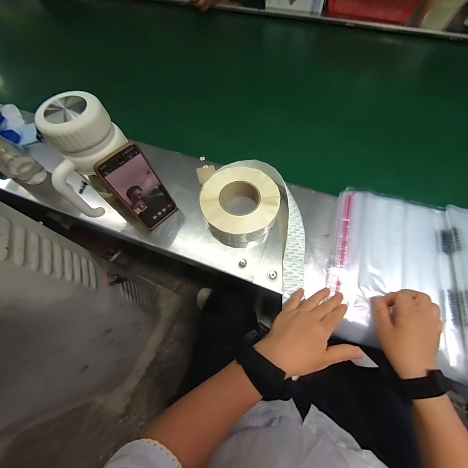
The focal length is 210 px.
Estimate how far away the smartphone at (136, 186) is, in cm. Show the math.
Edge pixels: (111, 153), (158, 225)
Physical span across the view ≈ 15.4 cm
Span in pixels = sqrt((158 - 111)^2 + (225 - 153)^2) = 86 px
Depth = focal length * physical span / span in pixels = 210 * 15.4 / 86 = 37.6 cm
